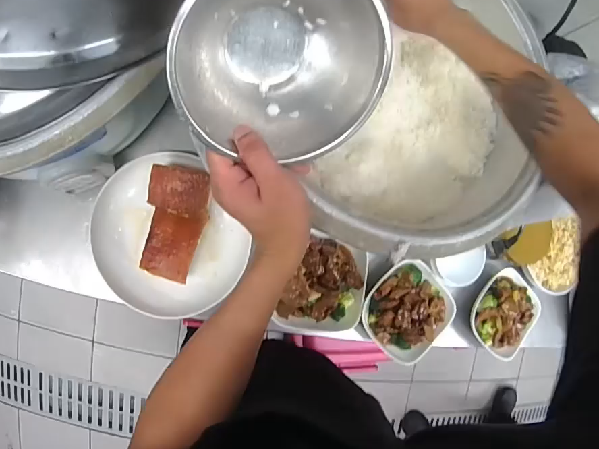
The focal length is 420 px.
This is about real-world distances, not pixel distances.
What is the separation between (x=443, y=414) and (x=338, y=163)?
59.89 inches

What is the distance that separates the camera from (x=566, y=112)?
0.29 m

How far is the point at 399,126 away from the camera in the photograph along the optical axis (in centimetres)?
55.5

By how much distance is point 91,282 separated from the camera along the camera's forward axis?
61.1cm

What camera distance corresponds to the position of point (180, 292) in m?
0.59

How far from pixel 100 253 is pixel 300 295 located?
29.0cm

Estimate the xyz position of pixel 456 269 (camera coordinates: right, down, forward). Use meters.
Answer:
(0.260, 0.078, 0.659)

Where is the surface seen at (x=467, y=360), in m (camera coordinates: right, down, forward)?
(0.685, 0.573, 1.570)

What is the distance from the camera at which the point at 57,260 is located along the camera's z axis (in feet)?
1.93

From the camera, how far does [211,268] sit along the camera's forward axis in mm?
616

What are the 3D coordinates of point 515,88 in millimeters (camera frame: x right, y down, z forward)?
(201, -126, 339)

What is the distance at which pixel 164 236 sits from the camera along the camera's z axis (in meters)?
0.54

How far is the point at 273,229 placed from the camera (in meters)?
0.34

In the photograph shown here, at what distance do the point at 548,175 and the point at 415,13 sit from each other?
0.758ft

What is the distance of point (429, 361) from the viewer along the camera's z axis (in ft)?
5.07
